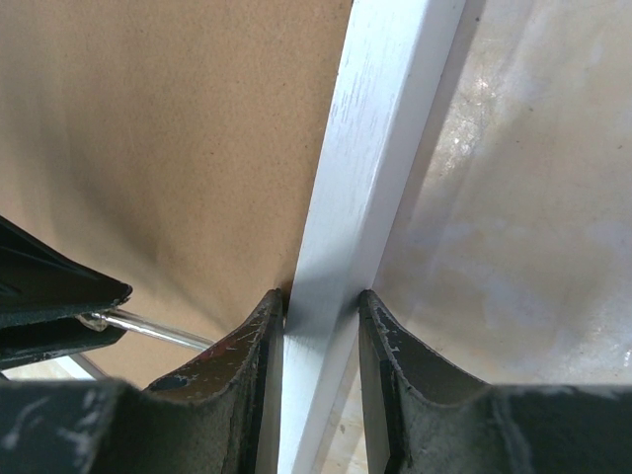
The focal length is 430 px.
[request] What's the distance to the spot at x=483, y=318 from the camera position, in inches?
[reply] 5.2 in
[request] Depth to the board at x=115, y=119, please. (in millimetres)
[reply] 198 mm
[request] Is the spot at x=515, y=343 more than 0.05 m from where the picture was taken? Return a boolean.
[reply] true
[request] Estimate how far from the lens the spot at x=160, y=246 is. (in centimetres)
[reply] 21.3 cm
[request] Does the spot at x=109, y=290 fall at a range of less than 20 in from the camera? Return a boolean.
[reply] true
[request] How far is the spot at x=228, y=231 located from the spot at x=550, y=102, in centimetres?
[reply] 12.4 cm
